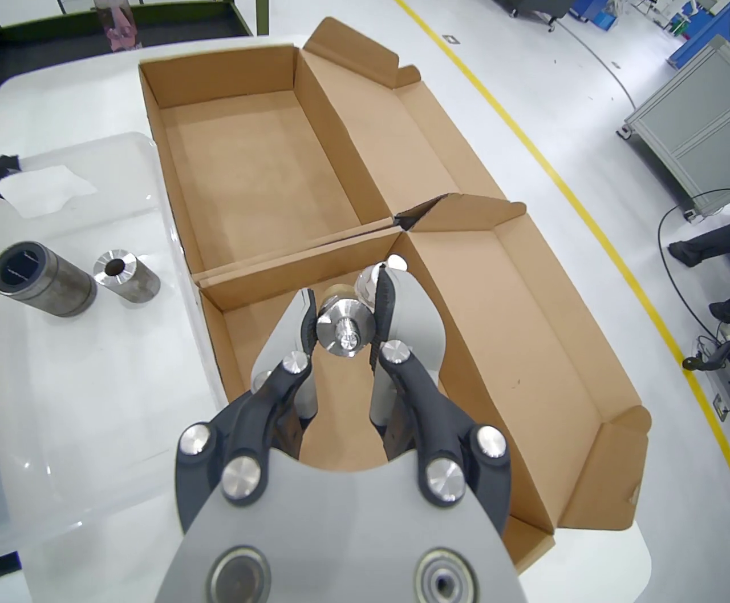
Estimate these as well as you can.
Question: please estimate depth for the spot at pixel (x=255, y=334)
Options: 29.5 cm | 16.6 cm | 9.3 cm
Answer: 29.5 cm

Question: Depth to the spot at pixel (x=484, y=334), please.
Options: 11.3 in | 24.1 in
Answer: 11.3 in

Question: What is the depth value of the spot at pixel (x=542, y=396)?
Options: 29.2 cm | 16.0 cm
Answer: 29.2 cm

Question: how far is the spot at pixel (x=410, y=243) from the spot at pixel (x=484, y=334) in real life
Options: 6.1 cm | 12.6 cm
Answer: 12.6 cm

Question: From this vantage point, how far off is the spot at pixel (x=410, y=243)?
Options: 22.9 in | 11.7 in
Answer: 11.7 in

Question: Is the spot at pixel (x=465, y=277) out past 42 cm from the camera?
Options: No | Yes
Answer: No

